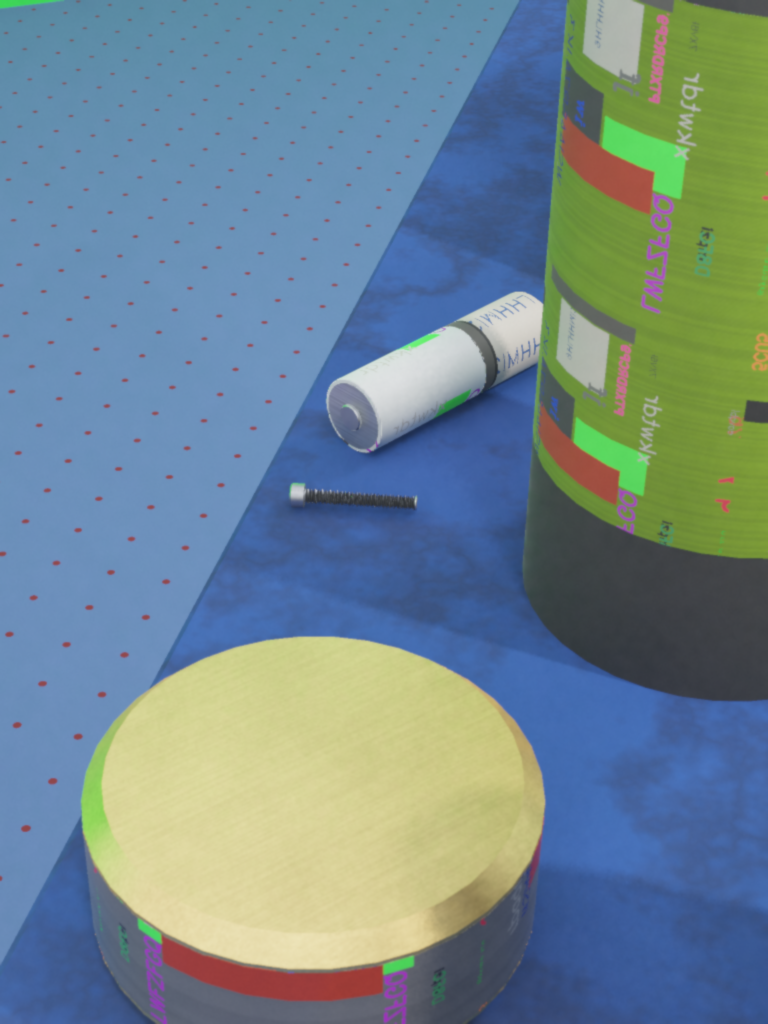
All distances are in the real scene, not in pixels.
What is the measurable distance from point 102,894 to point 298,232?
1.970m

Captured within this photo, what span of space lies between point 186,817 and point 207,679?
0.037 m

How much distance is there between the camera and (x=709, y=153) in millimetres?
325

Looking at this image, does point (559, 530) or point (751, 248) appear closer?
point (751, 248)

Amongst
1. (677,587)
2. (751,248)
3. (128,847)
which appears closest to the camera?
(128,847)

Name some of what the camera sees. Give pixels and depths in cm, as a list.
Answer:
- battery [436, 372]: 47.5 cm
- can [313, 840]: 31.2 cm

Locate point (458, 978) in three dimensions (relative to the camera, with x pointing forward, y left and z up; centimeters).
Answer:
(30.8, -1.3, -8.1)

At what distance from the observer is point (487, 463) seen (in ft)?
1.547

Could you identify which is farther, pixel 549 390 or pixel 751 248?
pixel 549 390

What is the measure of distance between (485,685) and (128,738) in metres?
0.097

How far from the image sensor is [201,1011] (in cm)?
30.6

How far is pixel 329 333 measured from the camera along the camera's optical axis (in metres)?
2.034

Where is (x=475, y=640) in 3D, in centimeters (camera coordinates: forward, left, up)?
(41.2, -2.1, -3.0)

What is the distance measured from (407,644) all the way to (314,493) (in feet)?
0.191

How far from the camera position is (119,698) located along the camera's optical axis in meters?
1.521

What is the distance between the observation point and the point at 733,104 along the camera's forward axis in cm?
31.8

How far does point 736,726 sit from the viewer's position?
1.278 feet

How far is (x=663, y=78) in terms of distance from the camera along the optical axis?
12.73 inches
